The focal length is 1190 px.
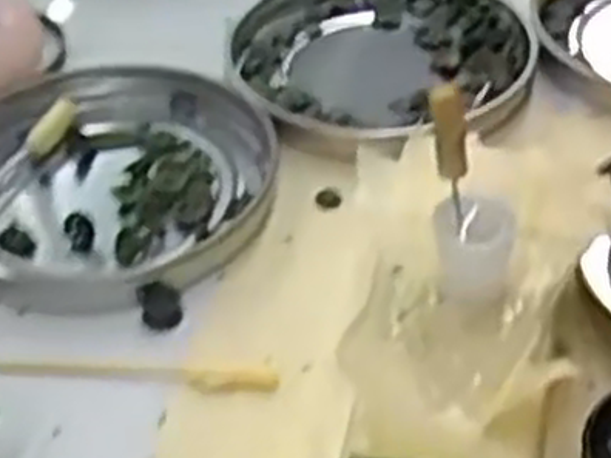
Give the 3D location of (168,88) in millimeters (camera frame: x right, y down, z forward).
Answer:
(-35, -36, 308)

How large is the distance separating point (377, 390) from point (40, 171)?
0.134 metres

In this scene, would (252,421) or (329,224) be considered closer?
(252,421)

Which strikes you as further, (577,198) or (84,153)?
(84,153)

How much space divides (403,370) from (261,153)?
0.371 ft

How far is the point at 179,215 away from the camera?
0.895ft

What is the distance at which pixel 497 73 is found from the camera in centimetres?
30.5

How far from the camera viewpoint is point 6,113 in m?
0.300

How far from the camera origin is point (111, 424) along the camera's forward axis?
0.759ft

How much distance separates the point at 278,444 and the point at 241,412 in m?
0.011

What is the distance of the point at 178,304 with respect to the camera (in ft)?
0.824

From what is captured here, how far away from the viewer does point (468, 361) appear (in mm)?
193

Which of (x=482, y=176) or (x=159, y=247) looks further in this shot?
(x=159, y=247)

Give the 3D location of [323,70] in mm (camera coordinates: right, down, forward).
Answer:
(5, -42, 316)

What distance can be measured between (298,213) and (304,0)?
0.089m

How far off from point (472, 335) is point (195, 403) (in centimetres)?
6.2

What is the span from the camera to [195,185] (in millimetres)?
278

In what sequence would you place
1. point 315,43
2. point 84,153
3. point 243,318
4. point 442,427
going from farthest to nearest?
point 315,43, point 84,153, point 243,318, point 442,427

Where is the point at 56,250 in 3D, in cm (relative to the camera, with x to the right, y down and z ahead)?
(-5.5, 0.5, 27.0)

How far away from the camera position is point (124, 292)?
0.840 feet

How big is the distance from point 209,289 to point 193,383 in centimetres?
2.8

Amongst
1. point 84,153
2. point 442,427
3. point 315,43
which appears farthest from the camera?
point 315,43

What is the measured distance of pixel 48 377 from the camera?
24.0 cm
